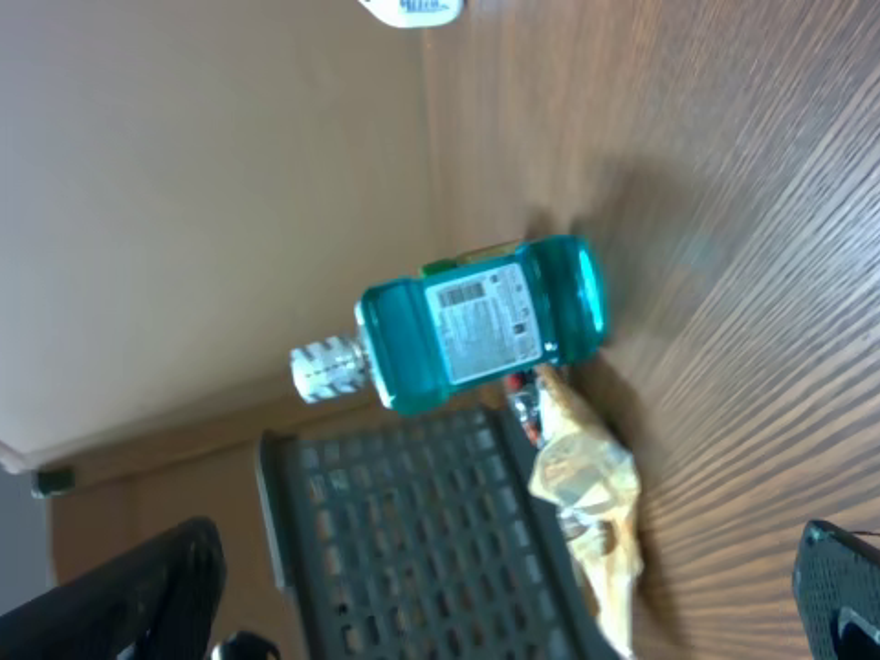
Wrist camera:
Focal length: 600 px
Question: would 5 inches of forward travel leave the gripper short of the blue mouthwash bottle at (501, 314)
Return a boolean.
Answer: True

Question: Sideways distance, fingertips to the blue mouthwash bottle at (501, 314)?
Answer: 0.2 inches to the left.

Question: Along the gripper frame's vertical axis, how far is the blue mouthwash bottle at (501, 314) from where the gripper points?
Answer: 2.4 inches down.

